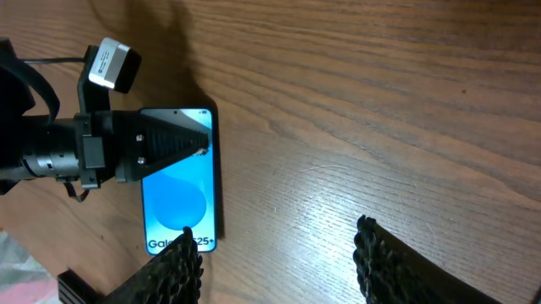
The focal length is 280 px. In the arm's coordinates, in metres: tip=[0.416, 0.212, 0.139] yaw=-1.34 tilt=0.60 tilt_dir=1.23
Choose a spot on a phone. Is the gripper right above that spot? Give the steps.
Phone: at (181, 189)
Where the gripper would land: (359, 174)
Error right in the image ≈ -0.178 m
Error up in the image ≈ -0.030 m
Image right, in the arm's axes = (cos(yaw), sin(yaw)) = (cos(-1.34), sin(-1.34)) = (0.229, -0.973)
Image up, in the arm's axes = (-sin(yaw), cos(yaw)) = (0.973, 0.229)
Move = error right × image right + error up × image up = -0.178 × (0.229, -0.973) + (-0.030) × (0.973, 0.229) = (-0.070, 0.166) m
New position = tip + move = (0.416, 0.212) + (-0.070, 0.166) = (0.346, 0.378) m
Length of the move = √((-0.070)² + 0.166²) = 0.180 m
Lined up (within 0.02 m)? 0.180 ≥ 0.02, so no
